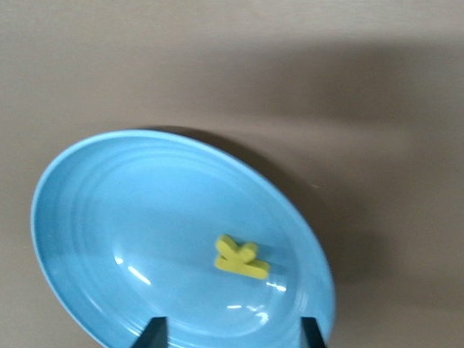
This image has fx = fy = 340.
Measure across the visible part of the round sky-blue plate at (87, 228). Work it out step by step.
Physical span ≈ 19.1 cm
Edges: (39, 183), (328, 338)
Span in pixels = √((328 - 39)² + (338 - 183)²) = 328 px
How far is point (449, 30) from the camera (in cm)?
13.8
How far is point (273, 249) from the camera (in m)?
0.195
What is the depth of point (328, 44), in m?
0.151
